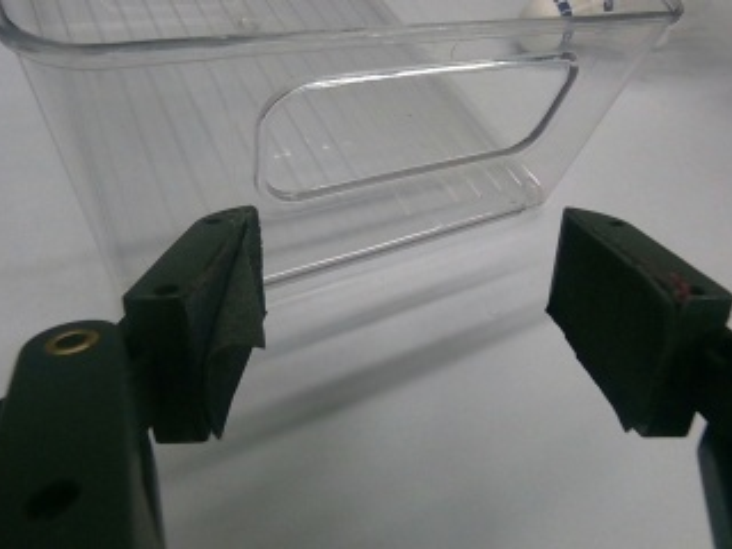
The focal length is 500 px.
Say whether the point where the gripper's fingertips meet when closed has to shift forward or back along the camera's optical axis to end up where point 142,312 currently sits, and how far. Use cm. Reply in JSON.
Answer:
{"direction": "back", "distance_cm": 3.4}

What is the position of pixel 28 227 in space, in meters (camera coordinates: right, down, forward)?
(-0.097, -0.013, 0.146)

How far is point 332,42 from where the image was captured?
0.284 feet

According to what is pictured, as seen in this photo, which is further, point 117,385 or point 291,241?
point 291,241

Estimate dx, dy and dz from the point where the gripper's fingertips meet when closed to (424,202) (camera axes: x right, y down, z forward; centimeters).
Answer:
(1.3, -2.2, 7.4)

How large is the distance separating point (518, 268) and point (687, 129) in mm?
158

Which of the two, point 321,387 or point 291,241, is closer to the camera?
point 321,387

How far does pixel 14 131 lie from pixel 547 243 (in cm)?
18.7

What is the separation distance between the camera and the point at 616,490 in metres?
0.135

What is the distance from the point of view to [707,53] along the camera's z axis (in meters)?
0.313

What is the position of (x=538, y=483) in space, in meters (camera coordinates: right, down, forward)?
(0.047, 0.057, 0.132)

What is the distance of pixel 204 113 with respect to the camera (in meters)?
0.091

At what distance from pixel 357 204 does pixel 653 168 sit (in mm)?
148

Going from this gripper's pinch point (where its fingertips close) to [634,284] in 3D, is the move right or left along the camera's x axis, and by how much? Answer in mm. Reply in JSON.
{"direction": "right", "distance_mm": 35}

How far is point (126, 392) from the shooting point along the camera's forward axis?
0.065 m

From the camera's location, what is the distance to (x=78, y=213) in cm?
15.2

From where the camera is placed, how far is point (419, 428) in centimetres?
13.5

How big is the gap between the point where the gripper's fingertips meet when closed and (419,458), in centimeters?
5.8

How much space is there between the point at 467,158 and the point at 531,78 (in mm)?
91

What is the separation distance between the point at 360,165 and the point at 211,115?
0.098 m

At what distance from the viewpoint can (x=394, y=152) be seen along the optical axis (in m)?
0.194

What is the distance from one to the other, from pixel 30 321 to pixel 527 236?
0.159 metres

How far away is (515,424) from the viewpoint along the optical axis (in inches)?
5.55

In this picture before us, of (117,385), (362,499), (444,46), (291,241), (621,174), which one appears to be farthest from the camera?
(621,174)

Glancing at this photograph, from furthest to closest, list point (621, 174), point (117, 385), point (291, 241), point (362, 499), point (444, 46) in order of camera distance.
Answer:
1. point (621, 174)
2. point (291, 241)
3. point (362, 499)
4. point (444, 46)
5. point (117, 385)

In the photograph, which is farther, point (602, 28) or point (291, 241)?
point (291, 241)

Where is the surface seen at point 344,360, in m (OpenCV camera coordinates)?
(-0.006, 0.024, 0.142)
